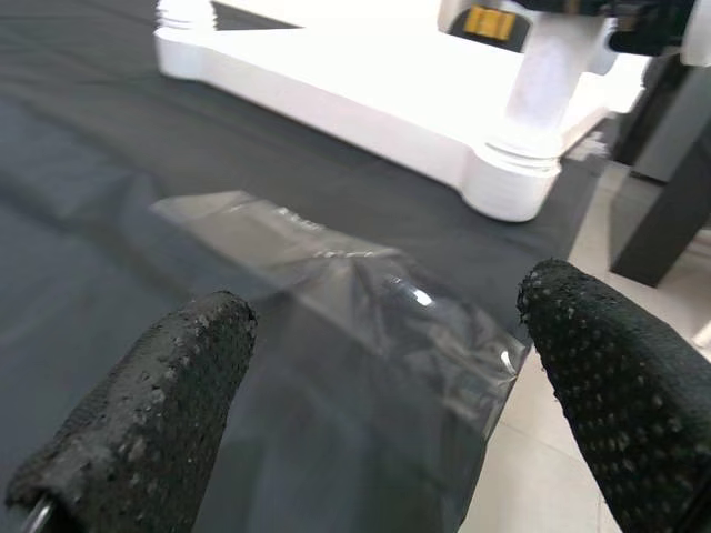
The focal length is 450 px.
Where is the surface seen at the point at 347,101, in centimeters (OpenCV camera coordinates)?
(-0.9, -12.5, 34.5)

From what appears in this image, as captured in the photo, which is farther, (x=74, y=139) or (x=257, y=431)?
(x=74, y=139)

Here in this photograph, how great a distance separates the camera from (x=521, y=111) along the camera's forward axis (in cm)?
26.5

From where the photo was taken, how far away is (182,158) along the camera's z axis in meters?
0.302

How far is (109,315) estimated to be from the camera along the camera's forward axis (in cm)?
18.3

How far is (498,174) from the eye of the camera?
279mm

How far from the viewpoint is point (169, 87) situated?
0.404 meters

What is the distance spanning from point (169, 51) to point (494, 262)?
0.344 metres

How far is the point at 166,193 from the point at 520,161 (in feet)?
0.687

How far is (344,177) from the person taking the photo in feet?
1.066

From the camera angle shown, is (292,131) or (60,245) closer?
(60,245)

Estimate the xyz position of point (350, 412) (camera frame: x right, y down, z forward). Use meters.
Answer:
(-0.003, 0.054, 0.169)

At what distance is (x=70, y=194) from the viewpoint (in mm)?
244

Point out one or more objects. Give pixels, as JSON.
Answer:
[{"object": "clear plastic bag", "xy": [357, 290]}]

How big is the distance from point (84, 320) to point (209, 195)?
0.371ft

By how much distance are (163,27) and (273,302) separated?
33.8cm

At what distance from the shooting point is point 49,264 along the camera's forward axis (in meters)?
0.199

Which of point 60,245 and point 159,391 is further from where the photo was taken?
point 60,245
